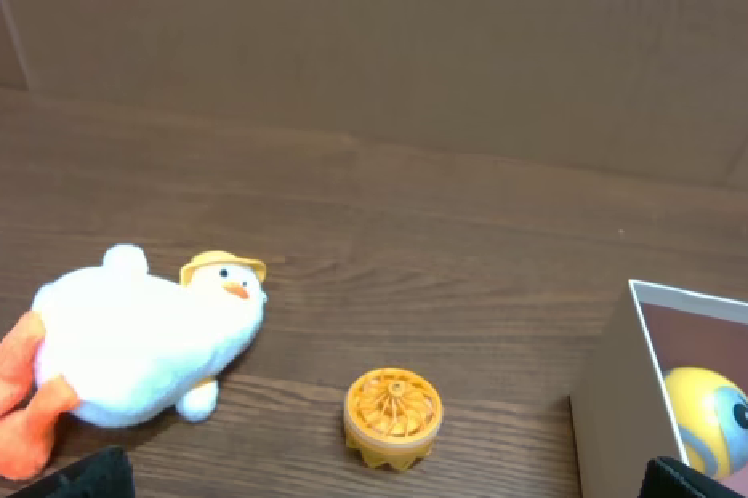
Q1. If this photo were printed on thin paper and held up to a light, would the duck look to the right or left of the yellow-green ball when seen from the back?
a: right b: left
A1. a

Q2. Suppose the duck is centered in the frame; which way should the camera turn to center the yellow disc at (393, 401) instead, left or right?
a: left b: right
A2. b

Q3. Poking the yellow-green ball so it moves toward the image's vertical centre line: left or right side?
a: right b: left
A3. a

